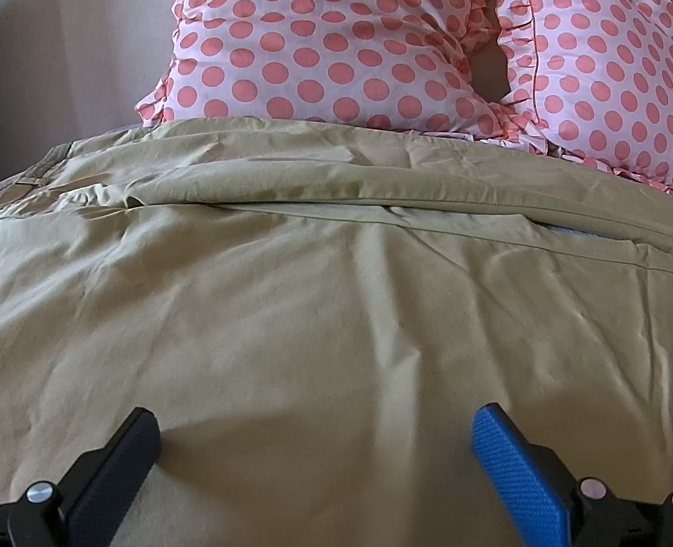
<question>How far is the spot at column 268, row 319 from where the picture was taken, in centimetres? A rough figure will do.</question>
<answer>15 cm</answer>
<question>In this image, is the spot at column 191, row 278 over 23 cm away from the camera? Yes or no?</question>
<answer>no</answer>
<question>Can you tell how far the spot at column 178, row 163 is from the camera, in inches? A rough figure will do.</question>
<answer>12 in</answer>
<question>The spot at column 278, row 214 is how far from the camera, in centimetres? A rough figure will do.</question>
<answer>23 cm</answer>
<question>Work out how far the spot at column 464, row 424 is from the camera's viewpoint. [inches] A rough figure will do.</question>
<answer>4 in</answer>
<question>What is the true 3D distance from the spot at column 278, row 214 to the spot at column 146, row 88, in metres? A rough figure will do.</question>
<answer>0.54 m</answer>
